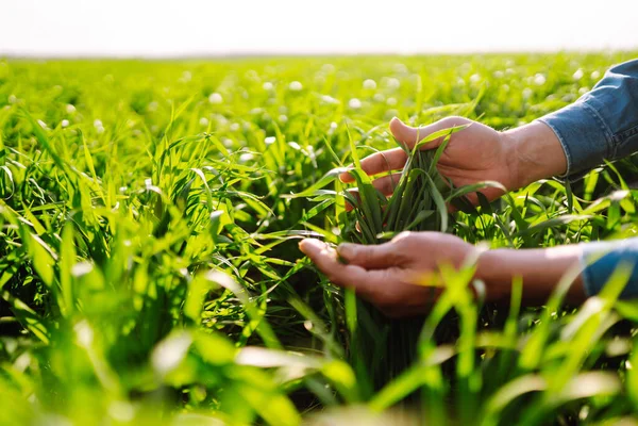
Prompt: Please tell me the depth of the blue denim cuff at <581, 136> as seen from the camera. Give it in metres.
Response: 0.960 m.

